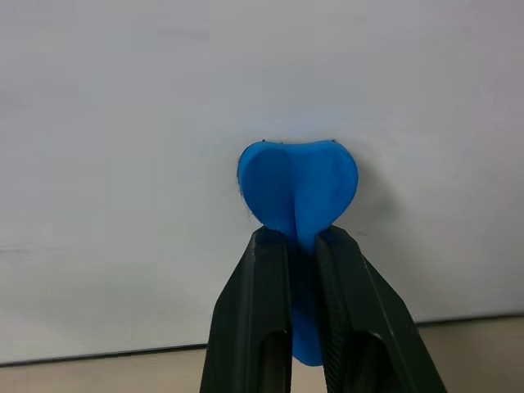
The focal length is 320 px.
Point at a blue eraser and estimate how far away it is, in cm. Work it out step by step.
Location: (297, 186)
Endpoints: (297, 144), (297, 359)
Apparent size = 359 - 144 = 215 px
True size ≈ 6.0 cm
Distance from the camera = focal length × true size / apparent size = 320 × 6.0 / 215 = 8.9 cm
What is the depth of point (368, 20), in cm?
8.0
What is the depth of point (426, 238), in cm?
11.4
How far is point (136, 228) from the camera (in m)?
0.111
